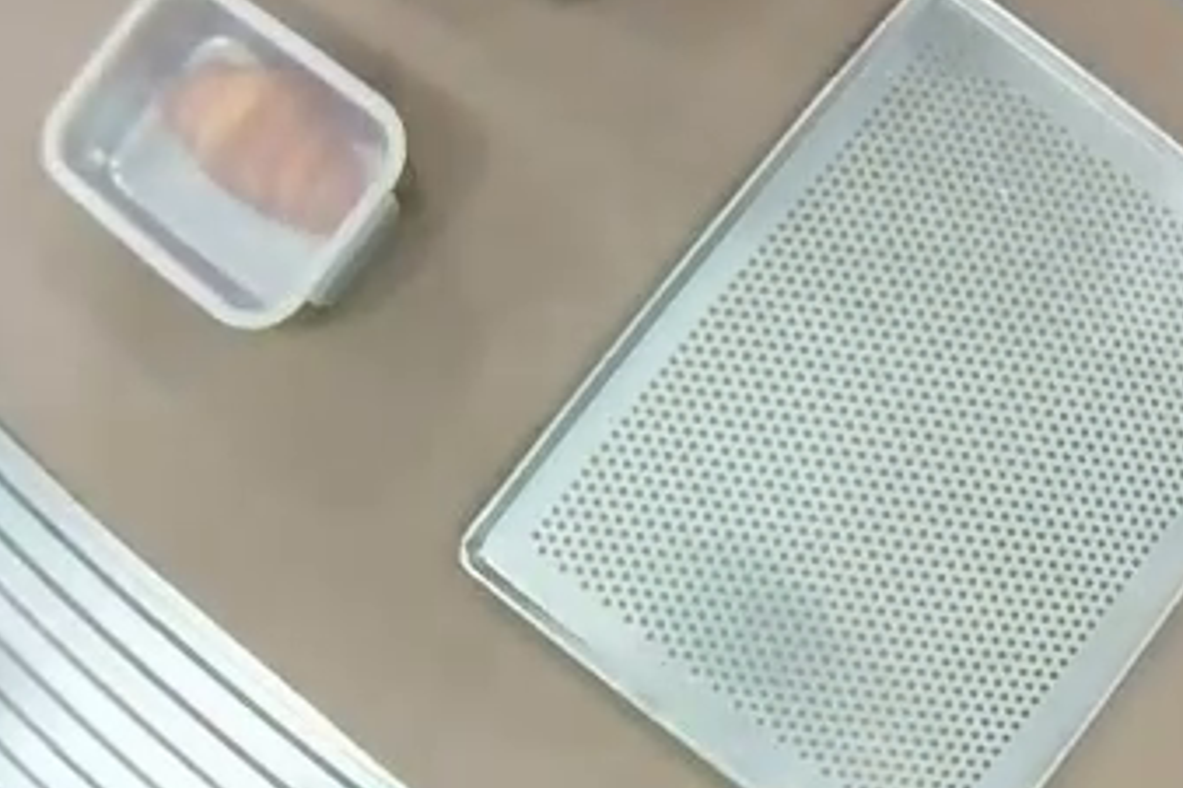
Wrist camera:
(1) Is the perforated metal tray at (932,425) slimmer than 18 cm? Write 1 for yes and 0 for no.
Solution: 0
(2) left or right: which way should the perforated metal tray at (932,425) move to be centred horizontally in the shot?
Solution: Left
